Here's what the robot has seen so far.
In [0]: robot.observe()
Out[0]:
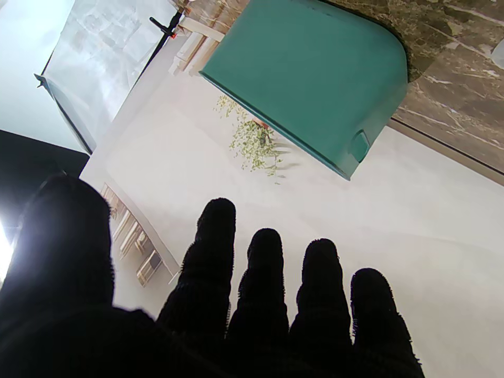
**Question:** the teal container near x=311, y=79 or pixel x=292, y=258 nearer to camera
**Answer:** teal container near x=311, y=79

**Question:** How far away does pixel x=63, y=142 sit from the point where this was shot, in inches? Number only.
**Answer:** 131.7

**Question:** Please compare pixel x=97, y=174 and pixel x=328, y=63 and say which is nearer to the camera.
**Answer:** pixel x=328, y=63

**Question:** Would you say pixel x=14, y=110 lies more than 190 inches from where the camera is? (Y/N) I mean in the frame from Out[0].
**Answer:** N.

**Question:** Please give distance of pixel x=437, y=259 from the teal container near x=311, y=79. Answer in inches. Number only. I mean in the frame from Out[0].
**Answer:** 16.8

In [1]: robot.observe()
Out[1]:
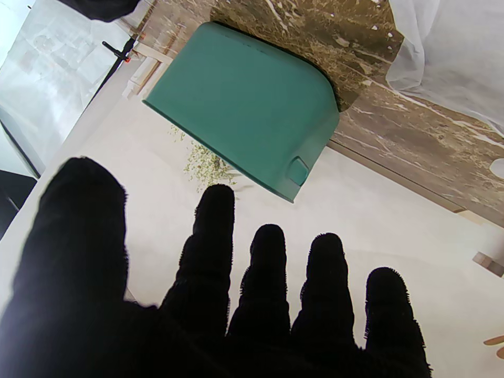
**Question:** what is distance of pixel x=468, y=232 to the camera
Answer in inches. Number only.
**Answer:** 20.8

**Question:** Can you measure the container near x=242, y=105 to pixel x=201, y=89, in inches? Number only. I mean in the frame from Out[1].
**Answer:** 2.5

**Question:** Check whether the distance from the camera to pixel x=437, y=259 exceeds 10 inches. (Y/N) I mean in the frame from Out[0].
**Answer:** Y.

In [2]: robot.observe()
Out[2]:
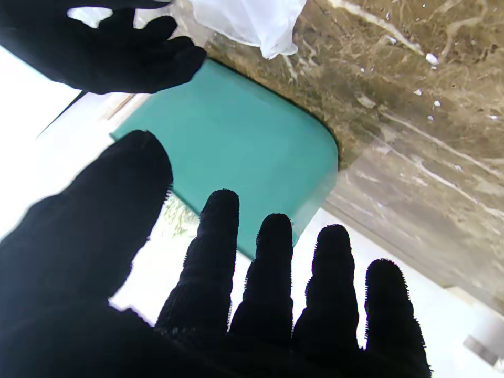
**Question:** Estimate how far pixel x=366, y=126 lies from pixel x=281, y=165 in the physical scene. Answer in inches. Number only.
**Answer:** 3.1

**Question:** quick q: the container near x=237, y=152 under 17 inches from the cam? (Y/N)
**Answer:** Y.

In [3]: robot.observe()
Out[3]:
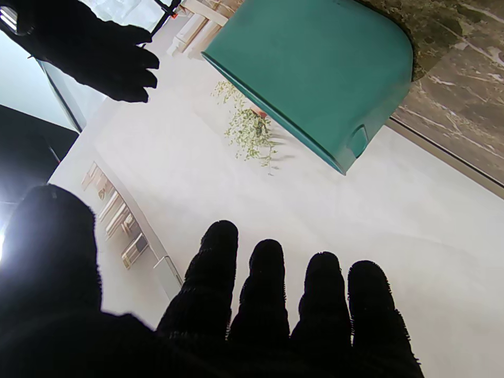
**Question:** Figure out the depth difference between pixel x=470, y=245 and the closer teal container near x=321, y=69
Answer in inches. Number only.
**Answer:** 8.2

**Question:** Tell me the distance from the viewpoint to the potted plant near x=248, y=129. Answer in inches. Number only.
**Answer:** 31.4

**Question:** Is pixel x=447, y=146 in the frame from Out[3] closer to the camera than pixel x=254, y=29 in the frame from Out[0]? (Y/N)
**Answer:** N.

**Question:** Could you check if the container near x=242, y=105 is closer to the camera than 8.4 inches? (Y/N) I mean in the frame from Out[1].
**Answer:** N.

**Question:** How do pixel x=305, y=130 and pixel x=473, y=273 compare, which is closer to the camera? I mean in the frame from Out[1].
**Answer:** pixel x=305, y=130

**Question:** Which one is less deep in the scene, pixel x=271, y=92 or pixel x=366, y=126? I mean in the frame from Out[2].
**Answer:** pixel x=366, y=126

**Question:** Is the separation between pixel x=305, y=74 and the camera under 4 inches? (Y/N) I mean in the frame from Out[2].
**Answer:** N.

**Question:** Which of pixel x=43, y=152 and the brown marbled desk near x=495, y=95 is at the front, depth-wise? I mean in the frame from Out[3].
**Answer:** brown marbled desk near x=495, y=95

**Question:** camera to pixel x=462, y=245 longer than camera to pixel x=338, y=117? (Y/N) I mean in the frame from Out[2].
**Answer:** Y.

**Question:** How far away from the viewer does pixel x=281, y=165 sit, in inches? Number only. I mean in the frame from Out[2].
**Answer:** 10.6

